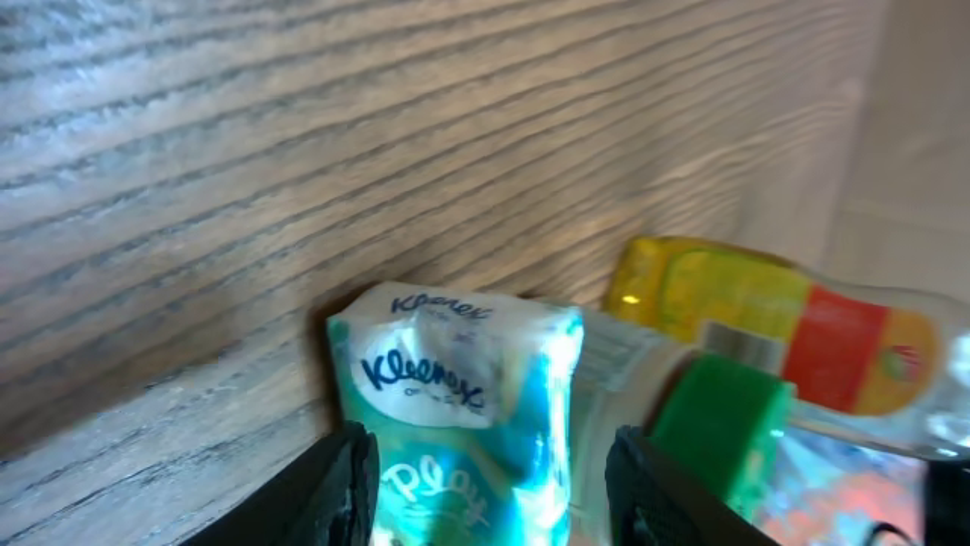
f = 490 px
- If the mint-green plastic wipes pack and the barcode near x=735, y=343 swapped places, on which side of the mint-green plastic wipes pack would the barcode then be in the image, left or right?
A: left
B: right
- A
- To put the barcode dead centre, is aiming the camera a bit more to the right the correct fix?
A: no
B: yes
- B
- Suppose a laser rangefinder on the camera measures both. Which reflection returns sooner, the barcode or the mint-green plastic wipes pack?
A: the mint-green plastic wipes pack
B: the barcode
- A
